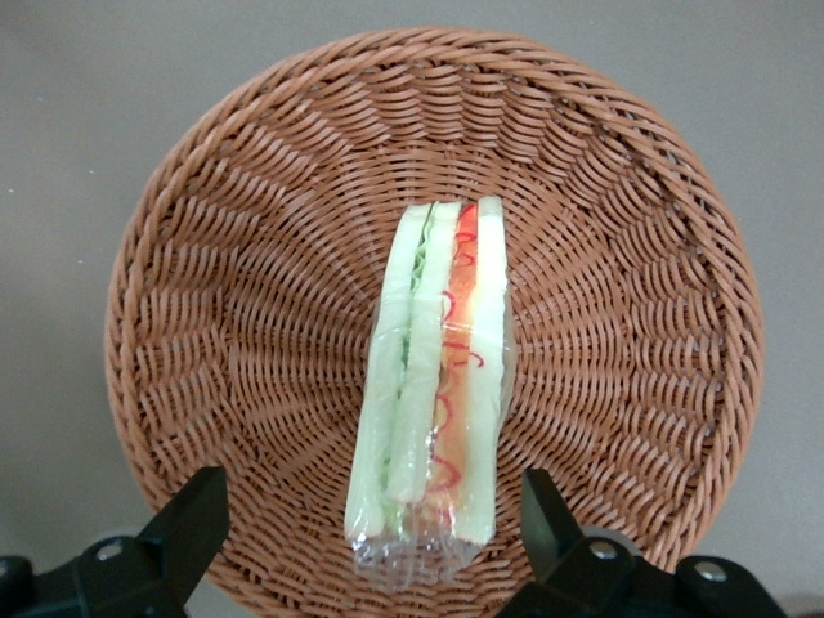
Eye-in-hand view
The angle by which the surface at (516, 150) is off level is 56°.
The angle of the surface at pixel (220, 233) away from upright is 31°.
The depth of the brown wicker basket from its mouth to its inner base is 4.8 centimetres.
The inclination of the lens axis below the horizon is 82°.
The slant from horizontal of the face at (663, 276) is 63°.
